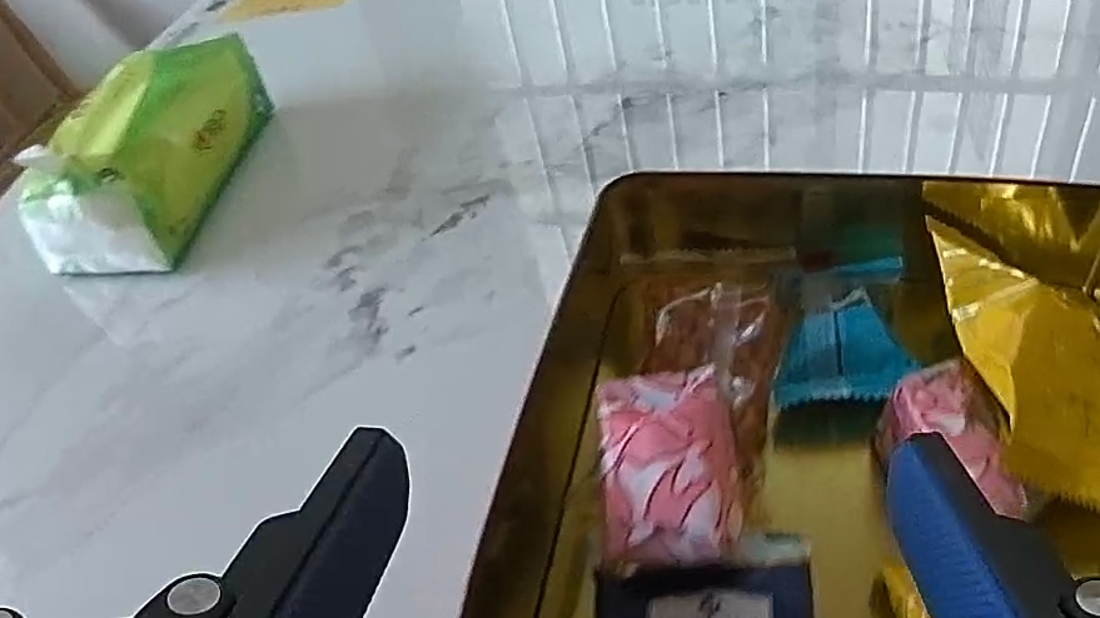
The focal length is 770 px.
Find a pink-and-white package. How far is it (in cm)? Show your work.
Position in the image: (672, 483)
Opposite edges: (601, 470), (736, 463)
Size in pixels = sqrt((736 - 601)**2 + (470 - 463)**2) = 135 px
Physical size ~ 3.2 cm
Distance from the camera = focal length * physical size / size in pixels = 770 * 3.2 / 135 = 18.3 cm
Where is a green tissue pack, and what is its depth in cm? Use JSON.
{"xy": [123, 184], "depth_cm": 29.3}
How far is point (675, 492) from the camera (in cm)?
17.0
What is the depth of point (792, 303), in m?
0.235
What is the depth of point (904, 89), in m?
0.352
